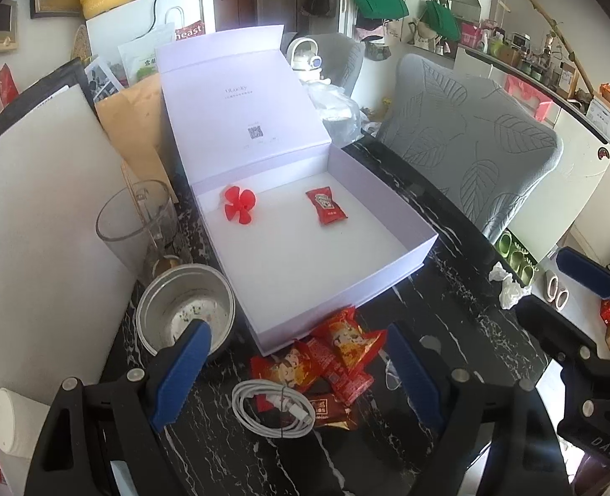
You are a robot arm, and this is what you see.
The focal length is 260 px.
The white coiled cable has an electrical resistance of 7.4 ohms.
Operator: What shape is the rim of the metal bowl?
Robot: The rim of the metal bowl is round.
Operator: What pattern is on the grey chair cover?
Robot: The grey chair cover has a pattern of outlined leaves.
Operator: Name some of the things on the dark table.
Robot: Open box, snack packets, coiled cable, metal bowl, clear cup.
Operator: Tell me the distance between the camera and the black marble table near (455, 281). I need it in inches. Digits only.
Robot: 11.5
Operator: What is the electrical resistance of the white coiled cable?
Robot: The white coiled cable has a resistance of 7.4 ohms.
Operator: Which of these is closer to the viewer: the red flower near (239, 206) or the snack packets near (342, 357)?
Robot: snack packets
